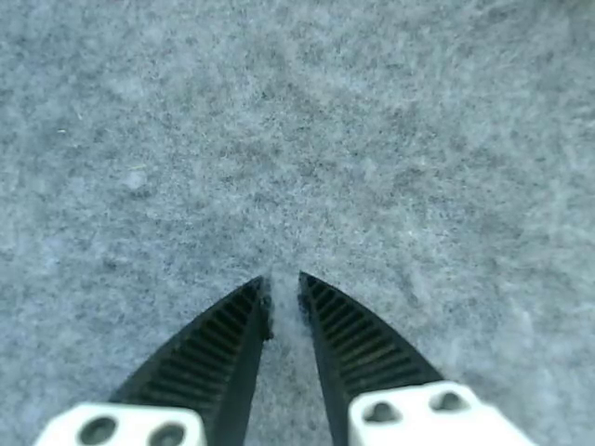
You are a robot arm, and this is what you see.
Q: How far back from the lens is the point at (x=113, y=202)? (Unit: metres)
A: That's 0.136 metres.
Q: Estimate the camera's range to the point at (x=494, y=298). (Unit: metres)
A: I'd say 0.126 metres.
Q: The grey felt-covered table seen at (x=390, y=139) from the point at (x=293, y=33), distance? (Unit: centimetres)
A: Estimated: 4.6 centimetres.
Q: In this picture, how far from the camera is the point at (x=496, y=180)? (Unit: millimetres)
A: 128 millimetres from the camera.
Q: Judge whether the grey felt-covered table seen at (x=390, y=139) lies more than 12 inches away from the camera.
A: no
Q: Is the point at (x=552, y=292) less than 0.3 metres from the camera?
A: yes
